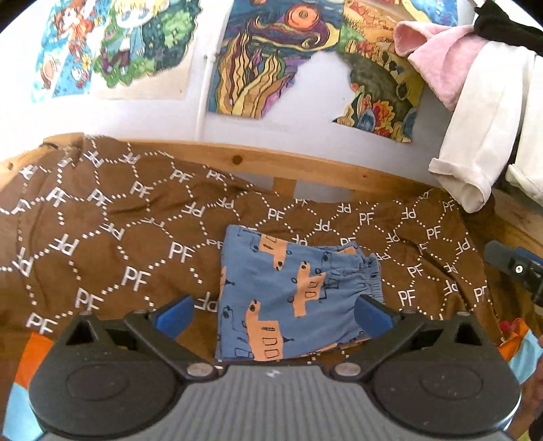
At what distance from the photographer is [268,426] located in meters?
0.04

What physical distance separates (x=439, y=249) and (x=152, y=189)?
51.7 centimetres

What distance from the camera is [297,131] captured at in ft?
1.77

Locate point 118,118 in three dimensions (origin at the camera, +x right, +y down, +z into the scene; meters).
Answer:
(-0.362, -0.271, 0.456)

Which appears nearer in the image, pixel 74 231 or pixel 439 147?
pixel 74 231

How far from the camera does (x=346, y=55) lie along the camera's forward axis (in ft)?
1.52

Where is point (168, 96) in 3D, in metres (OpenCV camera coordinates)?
(-0.235, -0.308, 0.459)

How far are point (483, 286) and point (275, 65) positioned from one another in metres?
0.60

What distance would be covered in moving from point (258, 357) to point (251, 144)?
44.8cm

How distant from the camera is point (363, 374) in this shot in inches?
2.25

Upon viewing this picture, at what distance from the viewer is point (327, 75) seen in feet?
1.60

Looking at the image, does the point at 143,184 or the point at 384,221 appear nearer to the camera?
the point at 143,184

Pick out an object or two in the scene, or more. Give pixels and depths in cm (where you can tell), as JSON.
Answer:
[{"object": "wooden bed rail", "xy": [305, 166], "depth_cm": 51.6}, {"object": "pink cloth", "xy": [437, 58], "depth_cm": 32.9}, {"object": "brown bedspread", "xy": [102, 237], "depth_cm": 25.8}, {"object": "white garment", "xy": [482, 136]}, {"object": "pants", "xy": [292, 295], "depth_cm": 30.9}]

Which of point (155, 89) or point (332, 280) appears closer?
point (332, 280)

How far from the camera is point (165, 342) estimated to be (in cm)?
7.2

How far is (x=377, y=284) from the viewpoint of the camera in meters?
0.31

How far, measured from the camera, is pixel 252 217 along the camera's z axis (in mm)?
454

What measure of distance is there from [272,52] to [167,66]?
0.23 m
